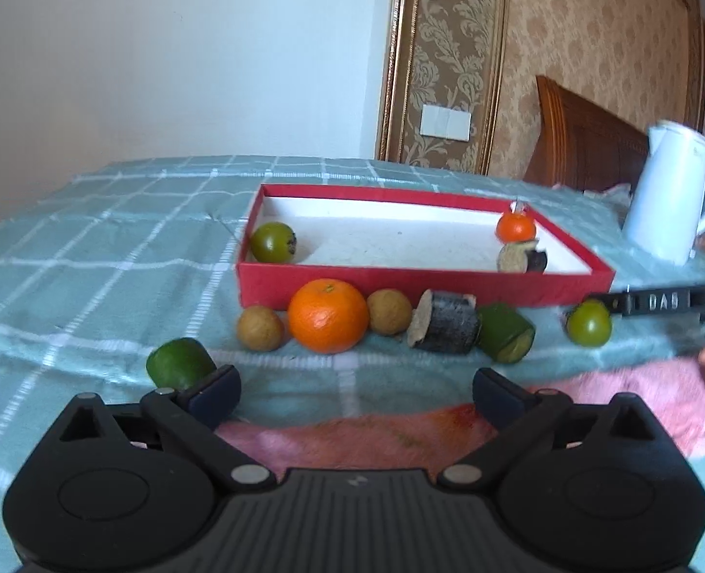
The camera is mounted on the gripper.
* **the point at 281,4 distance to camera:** 704 mm.
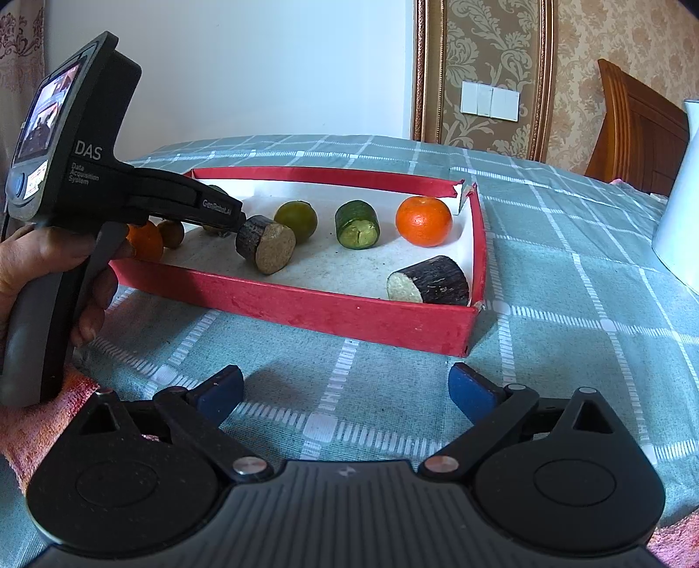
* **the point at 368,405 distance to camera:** 146 mm.
